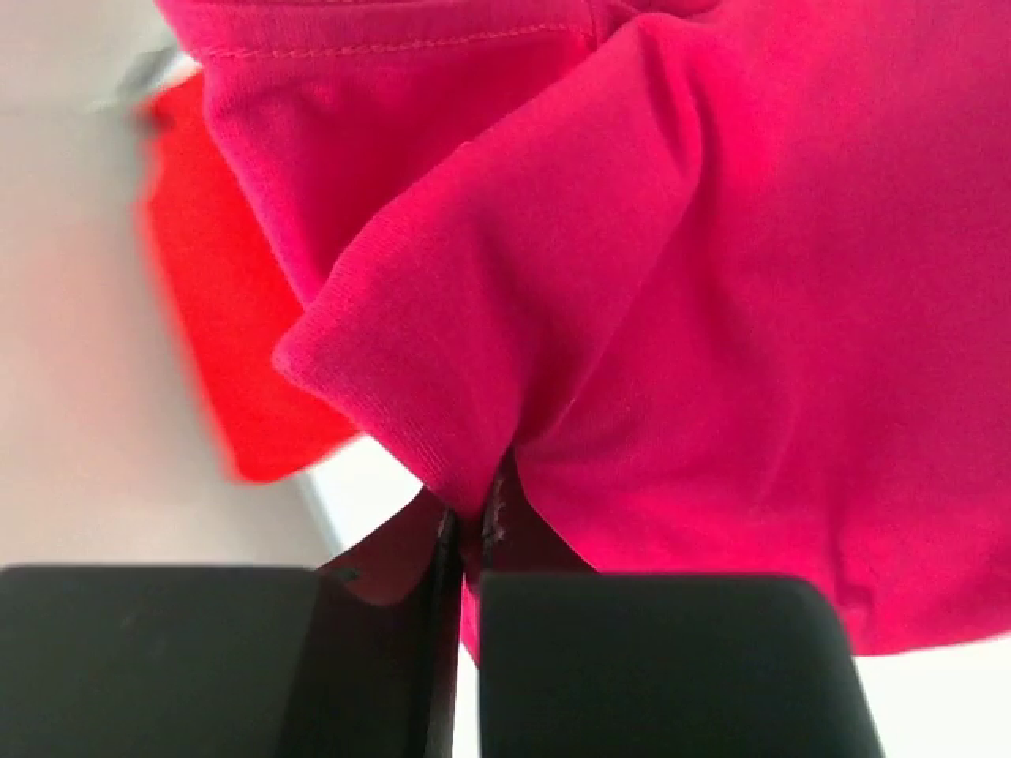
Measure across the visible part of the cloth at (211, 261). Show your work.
Actual size ≈ 20.1 cm
Edge pixels: (155, 131), (300, 467)
Size in the image = sqrt((300 - 155)^2 + (467 - 131)^2) = 366 px
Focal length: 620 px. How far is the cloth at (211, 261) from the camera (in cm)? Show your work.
Depth = focal length * actual size / size in the image = 620 * 20.1 / 366 = 34.0 cm
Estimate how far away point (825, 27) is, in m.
0.149
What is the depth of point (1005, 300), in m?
0.154
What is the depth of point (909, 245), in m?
0.156
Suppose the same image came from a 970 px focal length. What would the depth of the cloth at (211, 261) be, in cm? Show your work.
Depth = focal length * actual size / size in the image = 970 * 20.1 / 366 = 53.3 cm
